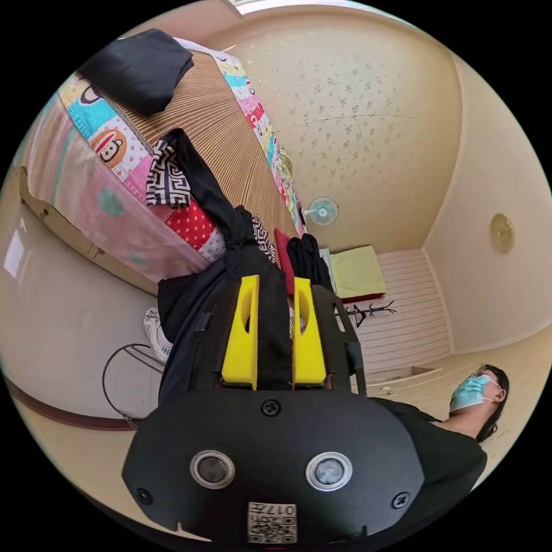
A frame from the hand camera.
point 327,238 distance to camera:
3.05 m
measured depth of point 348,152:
1.58 m
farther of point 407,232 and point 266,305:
point 407,232
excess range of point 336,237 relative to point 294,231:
1.43 m
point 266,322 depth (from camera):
0.38 m
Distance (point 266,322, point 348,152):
2.31 m
